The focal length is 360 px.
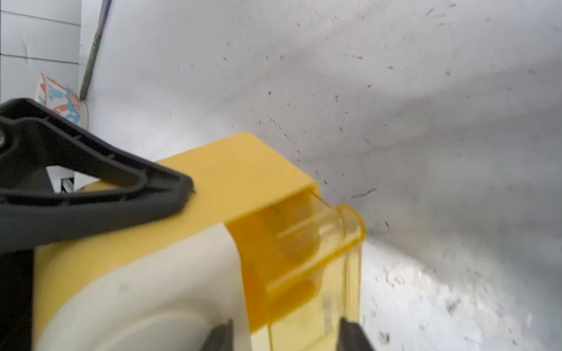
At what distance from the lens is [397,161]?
0.14m

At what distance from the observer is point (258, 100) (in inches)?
8.02

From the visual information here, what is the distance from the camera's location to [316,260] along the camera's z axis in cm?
10.1

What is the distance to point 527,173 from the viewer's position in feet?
0.35

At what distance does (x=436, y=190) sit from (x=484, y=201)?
0.02 meters

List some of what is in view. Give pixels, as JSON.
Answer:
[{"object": "clear orange tray", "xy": [304, 261]}]

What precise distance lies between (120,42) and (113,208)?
35.2cm

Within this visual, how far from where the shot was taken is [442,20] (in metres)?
0.12

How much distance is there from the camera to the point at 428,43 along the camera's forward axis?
125 mm

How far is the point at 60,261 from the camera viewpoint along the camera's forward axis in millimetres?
96

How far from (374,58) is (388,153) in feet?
0.12

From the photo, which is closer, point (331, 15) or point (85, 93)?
point (331, 15)

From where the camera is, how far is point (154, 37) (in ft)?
1.03

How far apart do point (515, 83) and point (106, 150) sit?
0.13 metres

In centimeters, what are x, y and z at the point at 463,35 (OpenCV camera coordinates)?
(6.1, -4.4, 11.6)

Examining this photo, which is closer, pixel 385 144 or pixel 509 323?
pixel 509 323

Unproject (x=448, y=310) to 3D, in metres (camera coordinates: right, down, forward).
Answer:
(0.058, 0.043, 0.131)

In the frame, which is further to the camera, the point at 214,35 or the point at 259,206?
the point at 214,35
